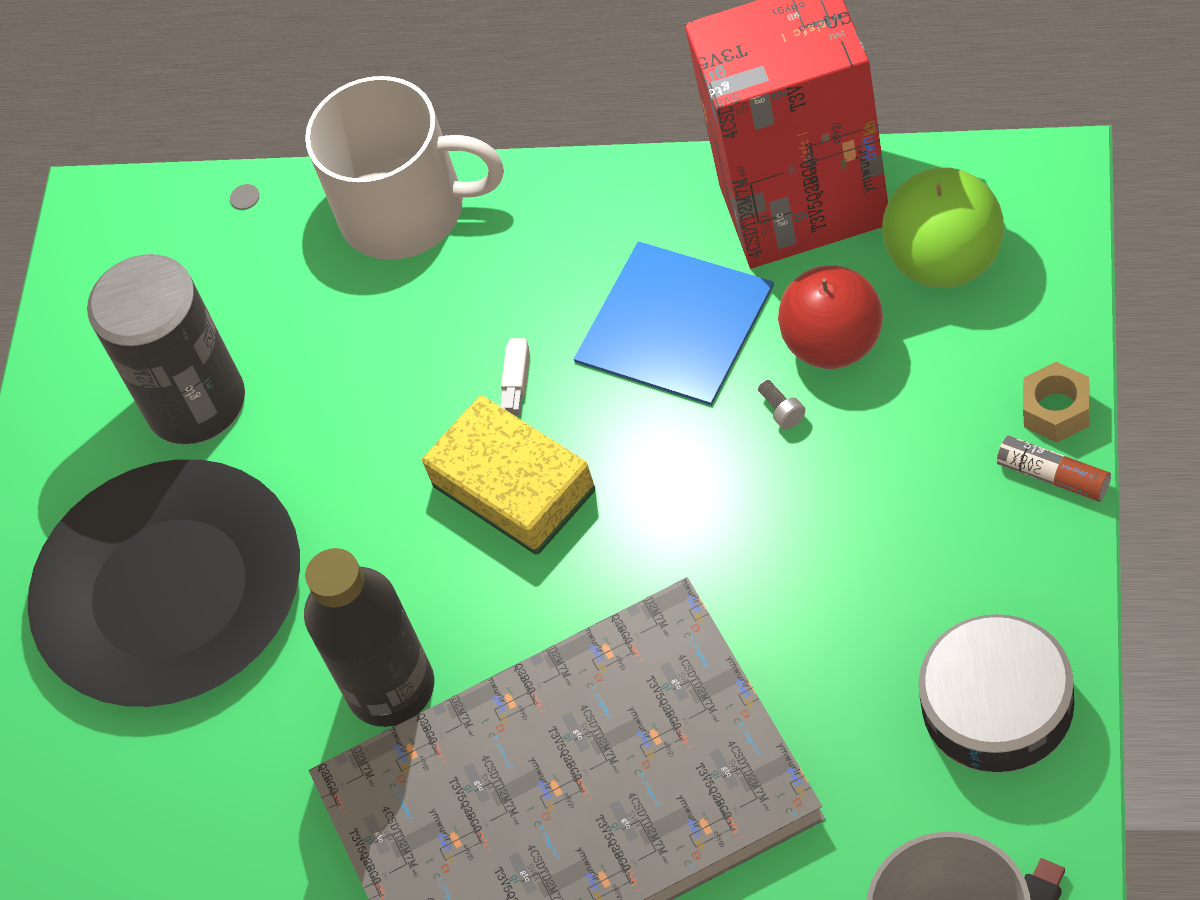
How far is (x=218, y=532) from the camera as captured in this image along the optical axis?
171.6 centimetres

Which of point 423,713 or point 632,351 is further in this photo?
point 632,351

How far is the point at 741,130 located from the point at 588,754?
37.7cm

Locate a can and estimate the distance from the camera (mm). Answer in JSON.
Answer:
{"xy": [996, 693], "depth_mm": 1538}

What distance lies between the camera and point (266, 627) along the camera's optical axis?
166.3 cm

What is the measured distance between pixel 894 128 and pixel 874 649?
1.365 metres

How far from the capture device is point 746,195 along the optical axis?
1693 mm

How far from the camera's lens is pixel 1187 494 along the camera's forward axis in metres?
2.606

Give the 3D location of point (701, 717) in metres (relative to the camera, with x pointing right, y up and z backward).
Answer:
(0.057, -0.151, -1.579)

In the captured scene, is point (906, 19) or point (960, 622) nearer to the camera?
point (960, 622)

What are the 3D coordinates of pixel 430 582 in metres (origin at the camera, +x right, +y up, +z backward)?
(-0.102, -0.080, -1.676)

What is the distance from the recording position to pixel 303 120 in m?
3.024

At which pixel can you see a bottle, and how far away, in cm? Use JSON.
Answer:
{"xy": [366, 639], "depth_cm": 154.7}

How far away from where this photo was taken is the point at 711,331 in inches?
68.19

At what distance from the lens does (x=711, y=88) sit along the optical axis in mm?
1628

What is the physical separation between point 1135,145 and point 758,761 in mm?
1427

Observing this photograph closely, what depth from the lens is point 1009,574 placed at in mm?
1614

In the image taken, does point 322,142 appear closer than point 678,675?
No

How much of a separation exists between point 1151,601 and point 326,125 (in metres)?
1.082
